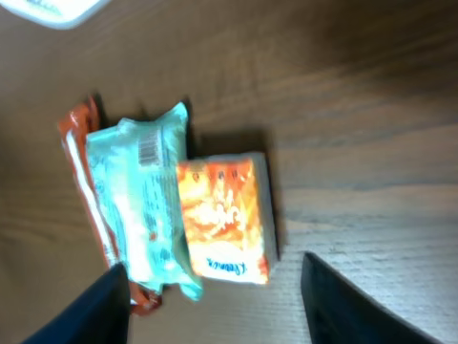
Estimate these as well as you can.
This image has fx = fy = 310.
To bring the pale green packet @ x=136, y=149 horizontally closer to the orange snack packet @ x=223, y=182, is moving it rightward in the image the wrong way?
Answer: no
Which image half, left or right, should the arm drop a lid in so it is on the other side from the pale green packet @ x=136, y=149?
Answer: right
